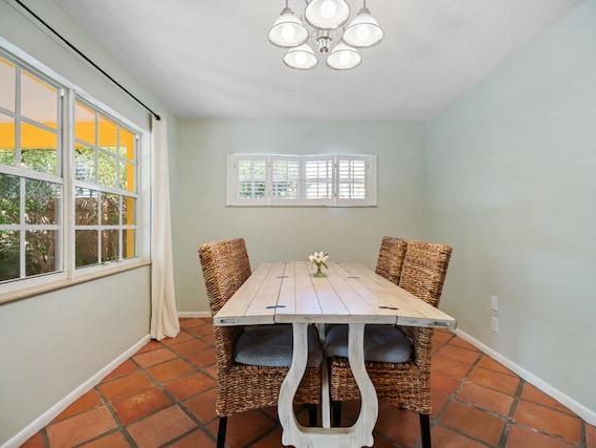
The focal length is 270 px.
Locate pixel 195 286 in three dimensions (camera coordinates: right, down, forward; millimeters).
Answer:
(-1221, 746, 3254)

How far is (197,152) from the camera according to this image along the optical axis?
3.28 metres

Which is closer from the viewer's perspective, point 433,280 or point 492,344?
point 433,280

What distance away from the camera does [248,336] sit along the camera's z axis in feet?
4.92

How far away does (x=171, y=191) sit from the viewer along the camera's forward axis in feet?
10.2

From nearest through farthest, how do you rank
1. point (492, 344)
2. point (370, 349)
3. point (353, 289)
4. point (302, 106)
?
point (370, 349) < point (353, 289) < point (492, 344) < point (302, 106)

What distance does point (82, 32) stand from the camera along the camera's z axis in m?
1.78

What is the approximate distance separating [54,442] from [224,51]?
2.54 m

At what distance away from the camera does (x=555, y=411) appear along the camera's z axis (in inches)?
65.1

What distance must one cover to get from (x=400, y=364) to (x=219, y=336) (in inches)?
34.0

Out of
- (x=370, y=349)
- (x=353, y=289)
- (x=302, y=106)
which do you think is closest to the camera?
(x=370, y=349)

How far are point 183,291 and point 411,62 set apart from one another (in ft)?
10.6

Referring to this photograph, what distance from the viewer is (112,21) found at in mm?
1711

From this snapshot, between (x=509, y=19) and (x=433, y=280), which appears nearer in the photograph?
(x=433, y=280)

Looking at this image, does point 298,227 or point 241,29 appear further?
point 298,227

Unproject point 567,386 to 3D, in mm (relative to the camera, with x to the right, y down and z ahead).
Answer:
(1670, 1008, 1716)

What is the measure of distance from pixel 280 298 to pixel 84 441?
1248 millimetres

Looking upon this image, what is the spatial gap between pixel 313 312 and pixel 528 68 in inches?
92.7

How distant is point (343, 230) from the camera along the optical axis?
335 cm

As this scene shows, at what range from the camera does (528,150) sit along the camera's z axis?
79.9 inches

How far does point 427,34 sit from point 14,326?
294cm

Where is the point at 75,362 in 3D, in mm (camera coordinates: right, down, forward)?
(-1411, 878, 1735)

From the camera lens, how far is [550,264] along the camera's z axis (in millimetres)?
1853
